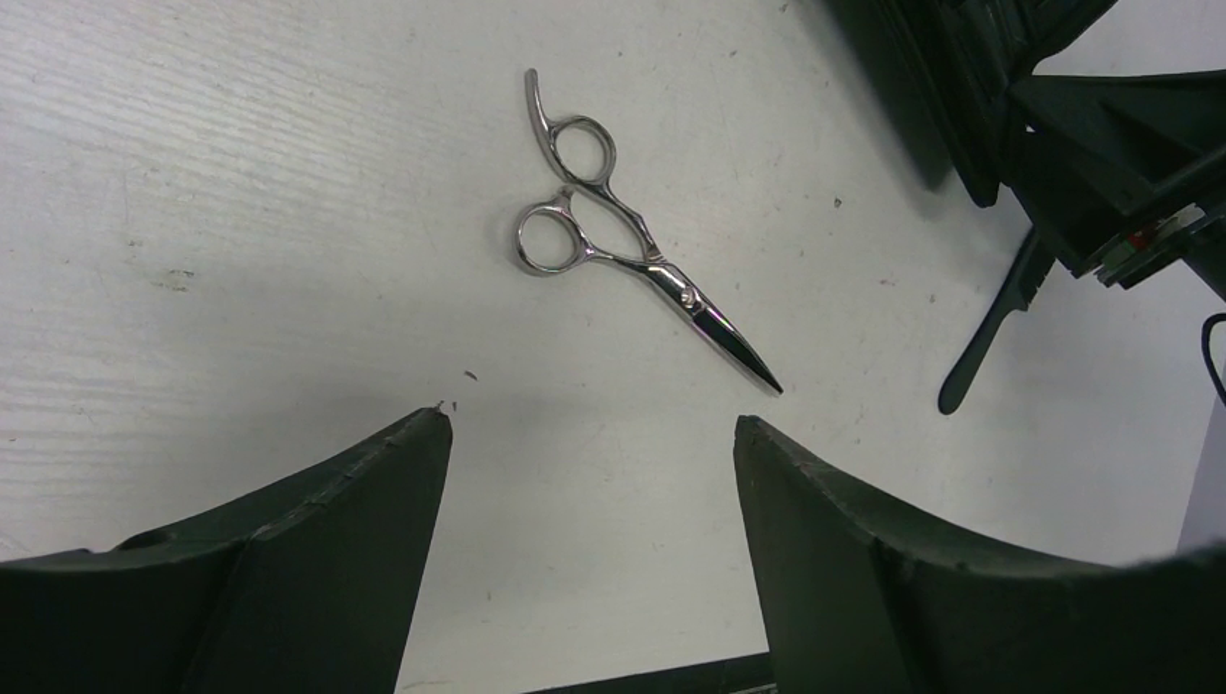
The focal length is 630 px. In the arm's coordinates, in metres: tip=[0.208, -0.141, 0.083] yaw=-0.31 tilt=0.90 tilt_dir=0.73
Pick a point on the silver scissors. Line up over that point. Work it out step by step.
Silver scissors: pixel (652, 268)
Spot straight below the gripper: (478, 376)
Offset right in the picture ≈ 0.069 m
Offset up in the picture ≈ 0.036 m
Picture right, in the arm's axes = (cos(yaw), sin(yaw)) = (cos(-0.31), sin(-0.31)) = (0.952, -0.305)
Picture up, in the arm's axes = (-sin(yaw), cos(yaw)) = (0.305, 0.952)
Move = offset right * picture right + offset up * picture up = 0.069 * (0.952, -0.305) + 0.036 * (0.305, 0.952) = (0.077, 0.013) m
Target = tip + move = (0.208, -0.141) + (0.077, 0.013) = (0.285, -0.128) m
Distance to move = sqrt(0.077^2 + 0.013^2) = 0.078 m
Lined up before the move (within 0.02 m)? 0.078 >= 0.02, so no
